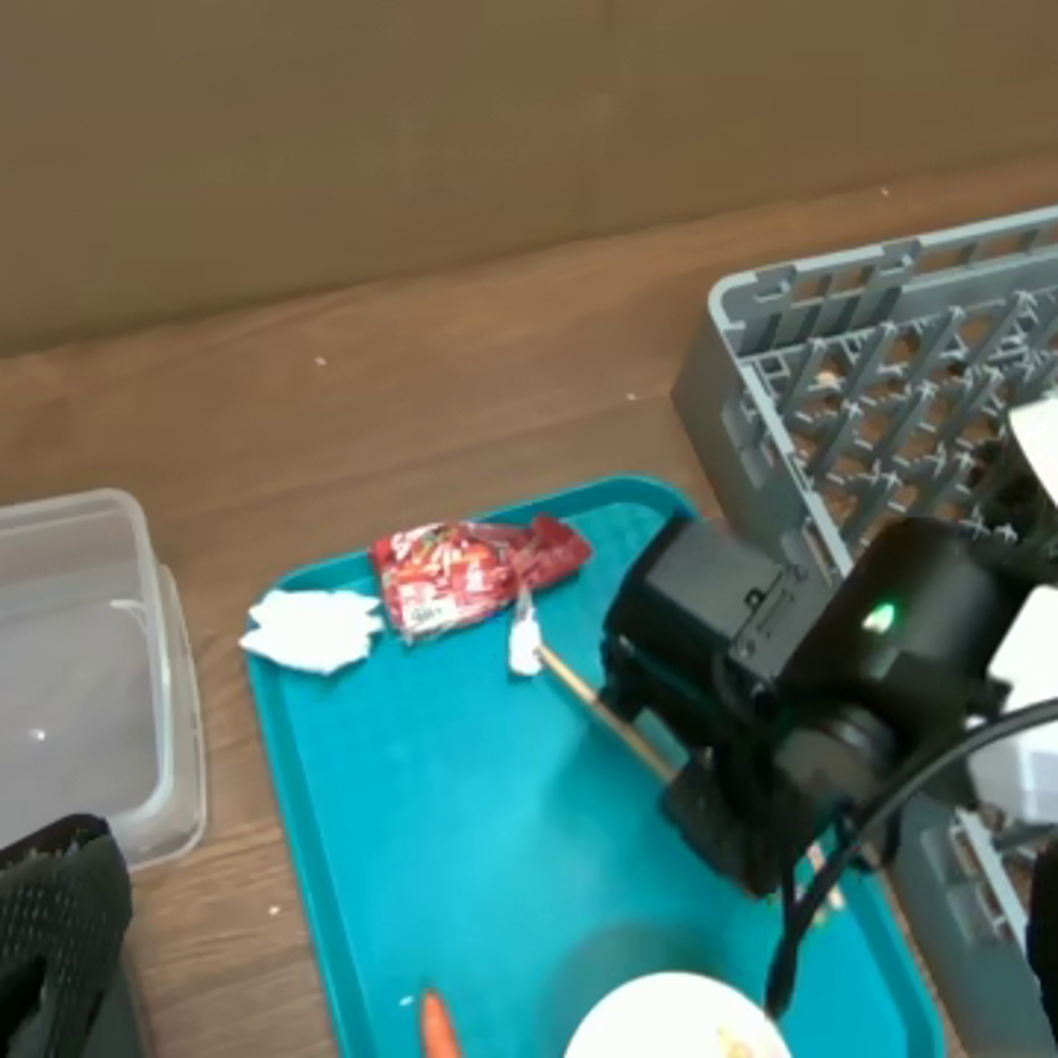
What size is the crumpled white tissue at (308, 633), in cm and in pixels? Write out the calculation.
Real size ≈ 7.6 cm
Endpoints: (245, 633), (377, 633)
Size in the image = 377 - 245 = 132 px
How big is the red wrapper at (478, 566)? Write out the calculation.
Real size ≈ 13.5 cm
Endpoints: (379, 593), (587, 538)
Size in the image = √((587 - 379)² + (593 - 538)²) = 215 px
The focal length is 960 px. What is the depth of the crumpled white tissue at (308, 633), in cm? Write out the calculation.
Distance from the camera = focal length × real size / size in the image = 960 × 7.6 / 132 = 55.3 cm
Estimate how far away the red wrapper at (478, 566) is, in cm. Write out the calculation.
Distance from the camera = focal length × real size / size in the image = 960 × 13.5 / 215 = 60.3 cm
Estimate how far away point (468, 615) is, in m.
0.596
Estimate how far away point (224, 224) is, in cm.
64.9
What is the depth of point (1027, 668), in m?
0.268
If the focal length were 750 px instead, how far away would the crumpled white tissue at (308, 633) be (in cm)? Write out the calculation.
Distance from the camera = focal length × real size / size in the image = 750 × 7.6 / 132 = 43.2 cm
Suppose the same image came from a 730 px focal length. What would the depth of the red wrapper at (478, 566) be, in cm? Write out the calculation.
Distance from the camera = focal length × real size / size in the image = 730 × 13.5 / 215 = 45.8 cm
